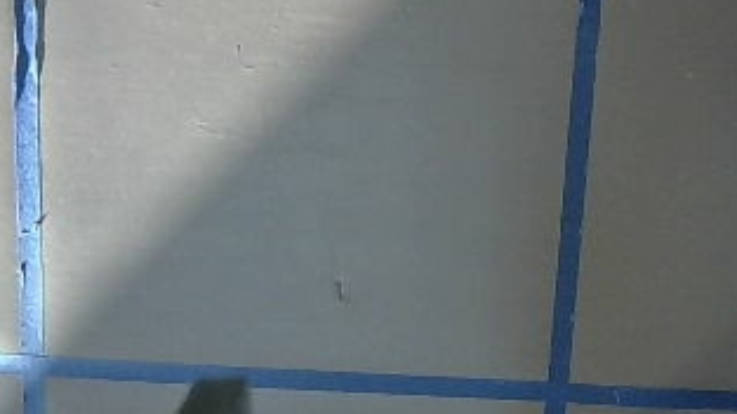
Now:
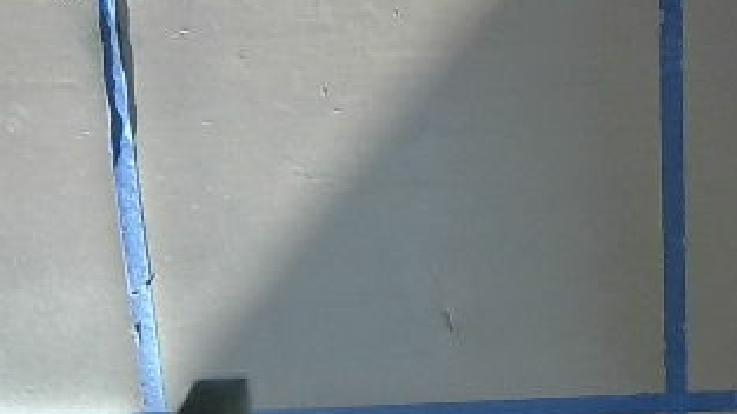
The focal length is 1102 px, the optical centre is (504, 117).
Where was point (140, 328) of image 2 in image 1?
[26, 267]
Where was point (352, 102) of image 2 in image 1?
[263, 62]
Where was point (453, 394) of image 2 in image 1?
[337, 364]
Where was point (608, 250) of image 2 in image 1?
[505, 235]
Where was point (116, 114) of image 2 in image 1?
[23, 49]
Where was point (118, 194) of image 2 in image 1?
[17, 130]
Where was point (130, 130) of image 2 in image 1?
[36, 67]
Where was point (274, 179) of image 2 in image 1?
[178, 132]
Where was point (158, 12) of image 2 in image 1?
out of view
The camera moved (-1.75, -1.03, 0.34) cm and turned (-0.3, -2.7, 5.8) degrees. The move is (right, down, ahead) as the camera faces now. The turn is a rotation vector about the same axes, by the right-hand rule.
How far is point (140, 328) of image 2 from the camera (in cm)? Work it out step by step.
In image 1: (26, 267)
Lens distortion: small
Corrected for the turn = (26, 267) rotated by (0.3, 2.7, -5.8) degrees = (104, 302)
Parallax in x = 104 - 140 = -36 px
Pixels from centre = 104 - 504 = -400 px
Depth = (focal length * move right - pixels from centre * move ahead) / parallax = (1102 * (-1.75) - (-400) * 0.34) / (-36) = (-1928.5 - (-136)) / (-36) = -1792.5 / (-36) = 49.8 cm
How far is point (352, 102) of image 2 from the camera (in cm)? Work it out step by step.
In image 1: (263, 62)
Lens distortion: small
Corrected for the turn = (263, 62) rotated by (0.3, 2.7, -5.8) degrees = (312, 79)
Parallax in x = 312 - 352 = -40 px
Pixels from centre = 312 - 504 = -192 px
Depth = (focal length * move right - pixels from centre * move ahead) / parallax = (1102 * (-1.75) - (-192) * 0.34) / (-40) = (-1928.5 - (-65.28)) / (-40) = -1863.22 / (-40) = 46.6 cm
